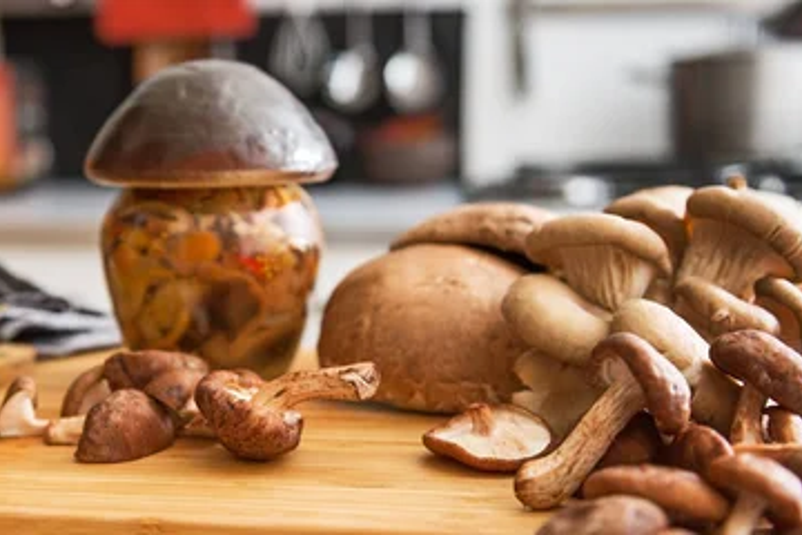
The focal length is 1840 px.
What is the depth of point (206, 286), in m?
0.798
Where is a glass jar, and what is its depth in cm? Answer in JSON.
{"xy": [214, 270], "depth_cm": 79.4}
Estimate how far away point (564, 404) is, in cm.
68.7
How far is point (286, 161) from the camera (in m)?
0.783
